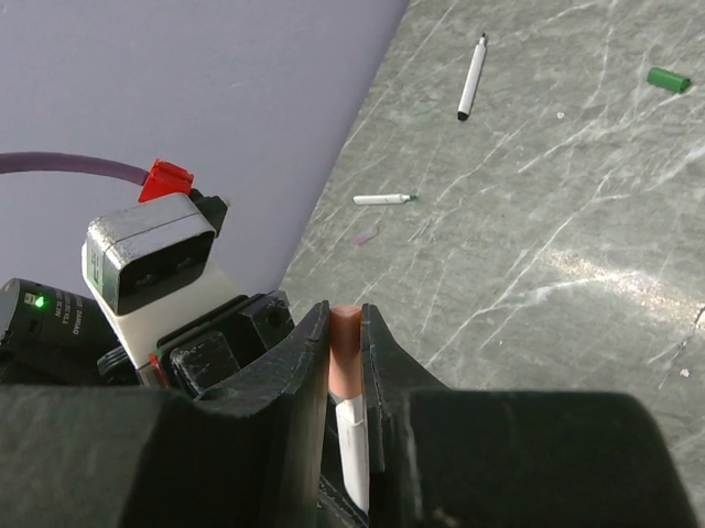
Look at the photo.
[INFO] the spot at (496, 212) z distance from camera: 449 mm
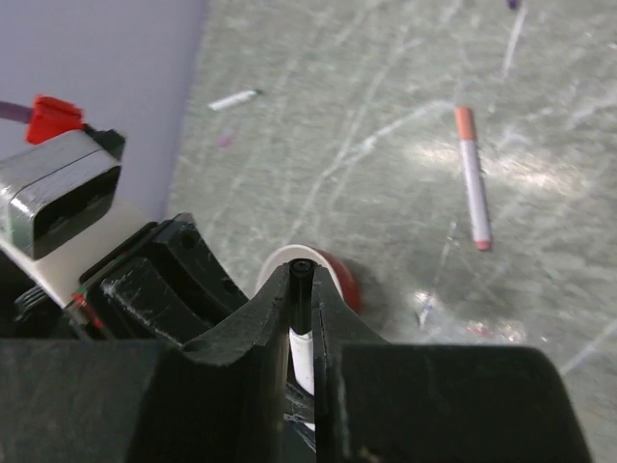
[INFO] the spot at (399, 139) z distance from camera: 371 mm
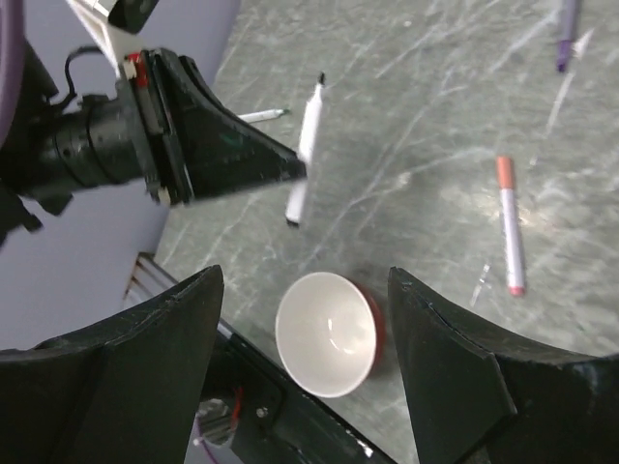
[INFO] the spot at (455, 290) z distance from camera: 356 mm
